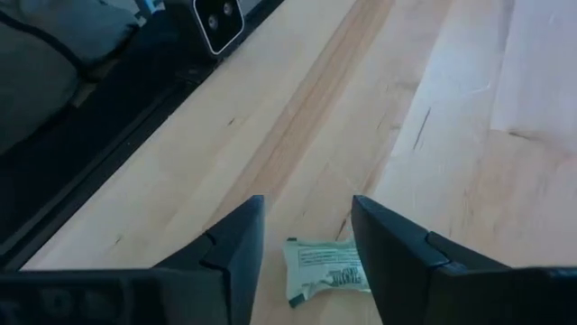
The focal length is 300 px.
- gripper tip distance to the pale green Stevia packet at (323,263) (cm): 2.9
